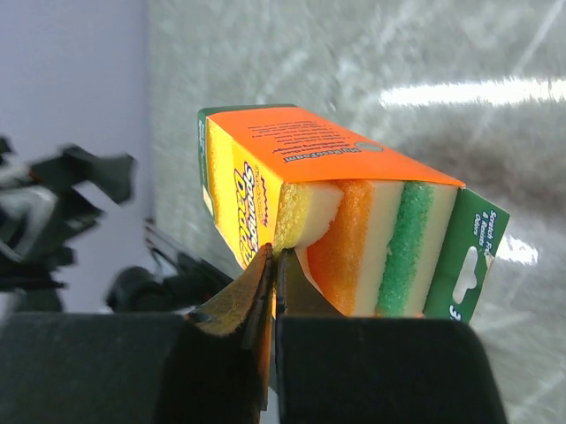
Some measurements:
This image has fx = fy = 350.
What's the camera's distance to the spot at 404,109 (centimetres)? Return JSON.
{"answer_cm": 28.7}
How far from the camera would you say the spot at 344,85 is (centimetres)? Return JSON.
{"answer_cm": 33.1}
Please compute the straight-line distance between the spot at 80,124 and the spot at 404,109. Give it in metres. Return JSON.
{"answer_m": 0.657}
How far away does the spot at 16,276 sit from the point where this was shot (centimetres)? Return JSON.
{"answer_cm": 40.4}
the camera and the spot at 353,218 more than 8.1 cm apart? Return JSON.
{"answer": true}
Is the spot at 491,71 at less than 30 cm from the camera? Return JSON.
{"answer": true}
